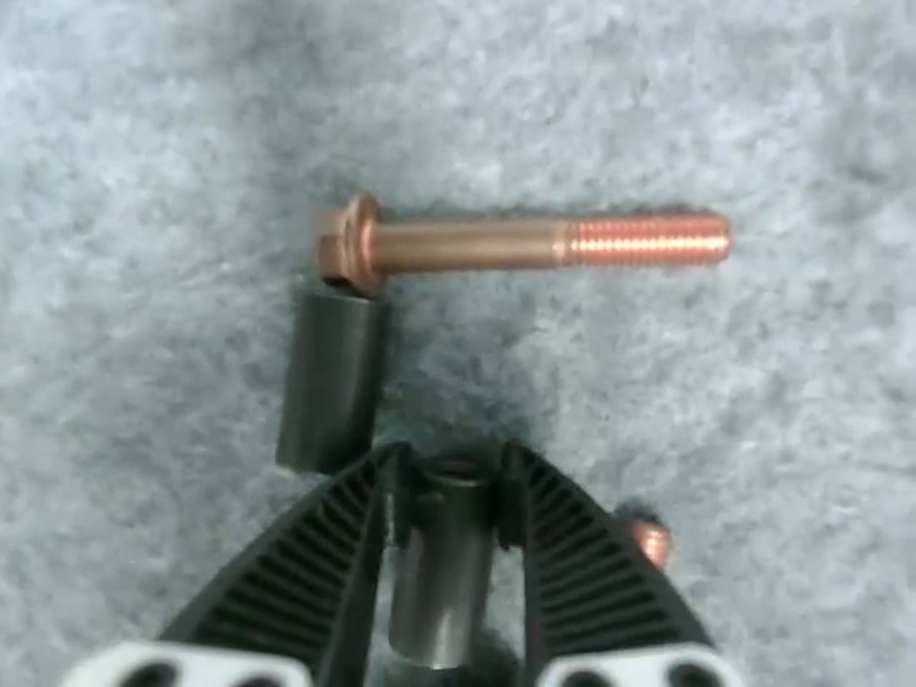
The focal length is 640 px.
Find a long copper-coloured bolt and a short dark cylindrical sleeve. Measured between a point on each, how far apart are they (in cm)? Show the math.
Long copper-coloured bolt: pixel (523, 244), depth ≈ 12.2 cm
Short dark cylindrical sleeve: pixel (447, 574), depth ≈ 11.3 cm
Offset in the image plane ≈ 6.1 cm
Depth offset = 12.2 - 11.3 = 0.9 cm
Total distance = √(offset in the image plane² + depth offset²) = √(6.1² + 0.9²) = 6.2 cm
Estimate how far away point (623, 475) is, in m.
0.123
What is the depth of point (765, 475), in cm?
11.7
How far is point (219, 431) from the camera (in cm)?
14.5
